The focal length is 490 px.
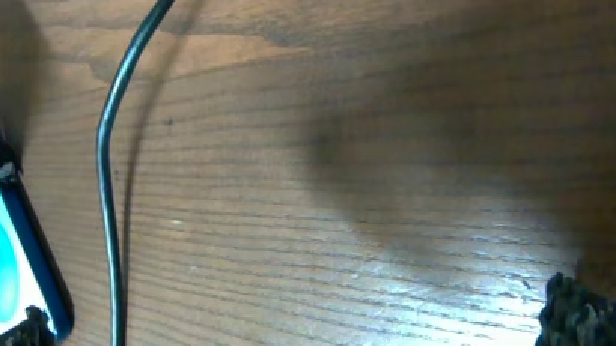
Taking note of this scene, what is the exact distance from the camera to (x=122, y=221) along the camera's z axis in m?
0.192

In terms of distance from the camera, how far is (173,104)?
0.564ft

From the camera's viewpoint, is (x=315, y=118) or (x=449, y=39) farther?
(x=315, y=118)

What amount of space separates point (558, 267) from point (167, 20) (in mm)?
143

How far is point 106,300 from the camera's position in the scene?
201mm

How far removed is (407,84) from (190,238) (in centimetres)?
9.3

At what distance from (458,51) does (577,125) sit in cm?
3.1

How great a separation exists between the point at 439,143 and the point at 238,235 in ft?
0.235

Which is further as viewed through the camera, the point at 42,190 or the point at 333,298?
the point at 42,190

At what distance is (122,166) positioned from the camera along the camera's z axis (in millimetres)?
190

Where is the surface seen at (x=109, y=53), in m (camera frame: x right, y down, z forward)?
(-0.080, -0.048, 0.191)

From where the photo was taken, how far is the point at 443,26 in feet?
0.388

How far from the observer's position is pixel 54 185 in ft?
0.718

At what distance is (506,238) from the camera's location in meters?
0.113

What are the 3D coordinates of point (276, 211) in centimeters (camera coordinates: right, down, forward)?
(-1.0, 1.2, 14.9)

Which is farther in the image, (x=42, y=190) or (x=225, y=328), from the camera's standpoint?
(x=42, y=190)

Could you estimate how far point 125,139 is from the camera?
0.616 feet

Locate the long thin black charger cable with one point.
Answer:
[109,125]
